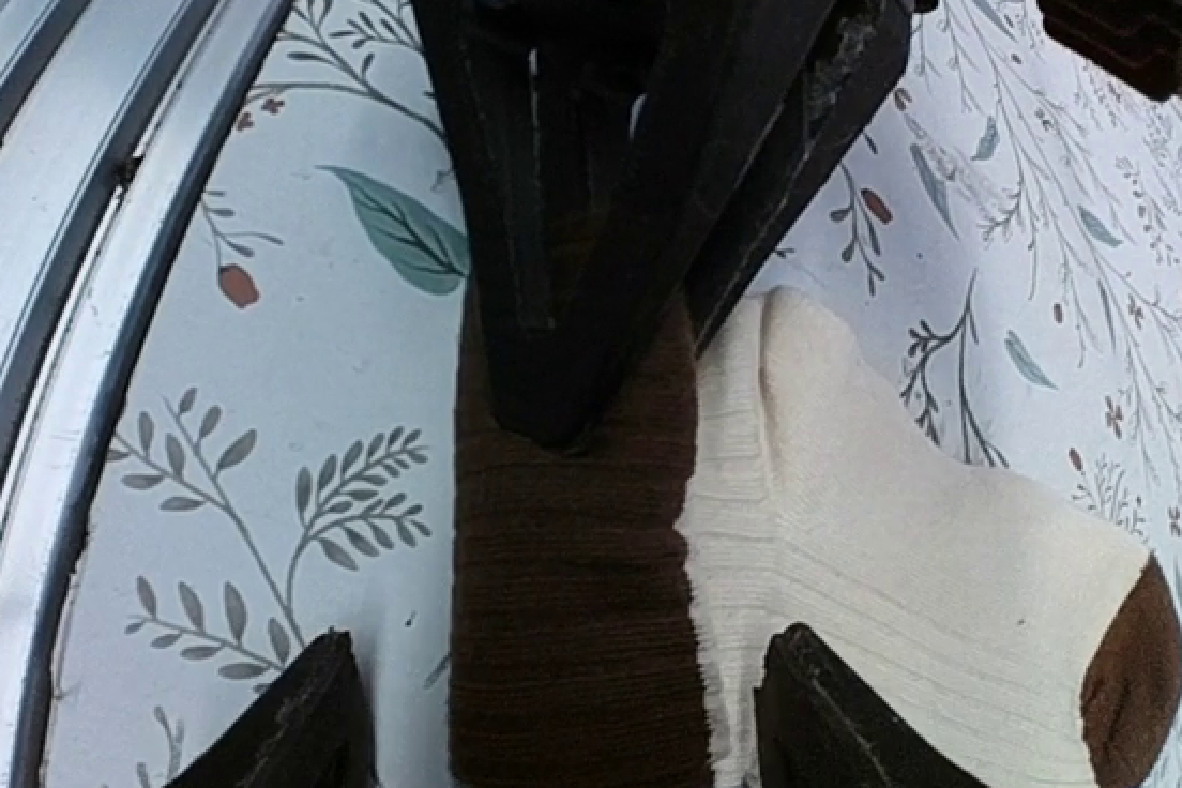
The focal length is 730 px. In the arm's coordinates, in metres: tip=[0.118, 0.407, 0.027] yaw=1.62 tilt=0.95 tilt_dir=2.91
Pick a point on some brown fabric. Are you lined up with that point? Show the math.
Brown fabric: pixel (577, 684)
Where the gripper would land if it went straight down: (563, 666)
Gap right in the image ≈ -0.002 m
Gap up in the image ≈ -0.002 m
Image right, in the arm's axes = (cos(yaw), sin(yaw)) = (cos(1.62), sin(1.62)) = (-0.049, 0.999)
Image up, in the arm's axes = (-sin(yaw), cos(yaw)) = (-0.999, -0.049)
Move = gap right × image right + gap up × image up = -0.002 × (-0.049, 0.999) + (-0.002) × (-0.999, -0.049) = (0.002, -0.002) m
Target = tip + move = (0.118, 0.407) + (0.002, -0.002) = (0.120, 0.405) m
Length of the move = √(0.002² + (-0.002)²) = 0.003 m
Lined up (within 0.02 m)? 0.003 < 0.02, so yes
